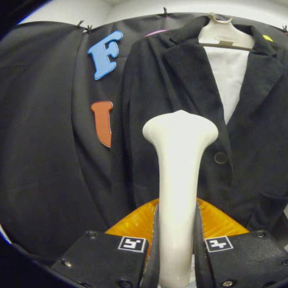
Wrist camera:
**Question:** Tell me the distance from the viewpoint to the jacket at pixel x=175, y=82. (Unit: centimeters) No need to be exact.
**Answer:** 22 centimeters

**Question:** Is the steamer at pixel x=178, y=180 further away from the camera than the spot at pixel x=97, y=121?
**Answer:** nope

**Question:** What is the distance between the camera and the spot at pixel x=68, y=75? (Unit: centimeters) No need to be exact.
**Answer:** 70 centimeters

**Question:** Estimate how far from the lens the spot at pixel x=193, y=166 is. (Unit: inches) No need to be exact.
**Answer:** 5 inches

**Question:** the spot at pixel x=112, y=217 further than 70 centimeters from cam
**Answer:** yep

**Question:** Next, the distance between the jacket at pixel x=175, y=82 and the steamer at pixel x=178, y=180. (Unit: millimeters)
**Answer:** 184 millimeters

